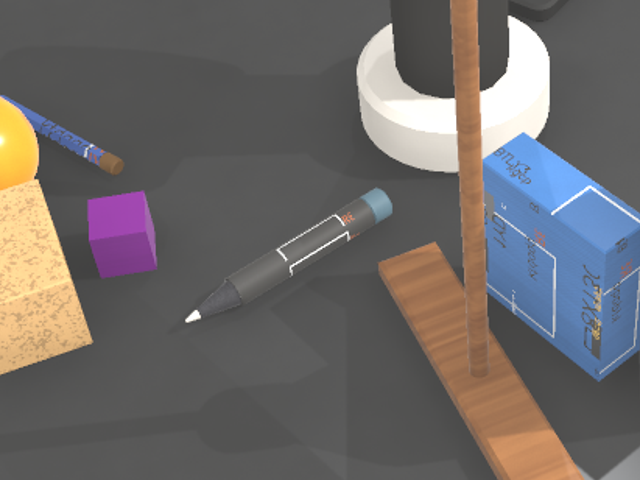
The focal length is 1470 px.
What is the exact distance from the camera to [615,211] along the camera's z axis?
1.979 feet

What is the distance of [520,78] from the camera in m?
0.740

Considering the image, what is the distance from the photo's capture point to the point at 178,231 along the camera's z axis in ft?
2.434

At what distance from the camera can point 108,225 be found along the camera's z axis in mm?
711

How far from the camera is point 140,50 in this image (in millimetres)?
841

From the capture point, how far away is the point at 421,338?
668 mm
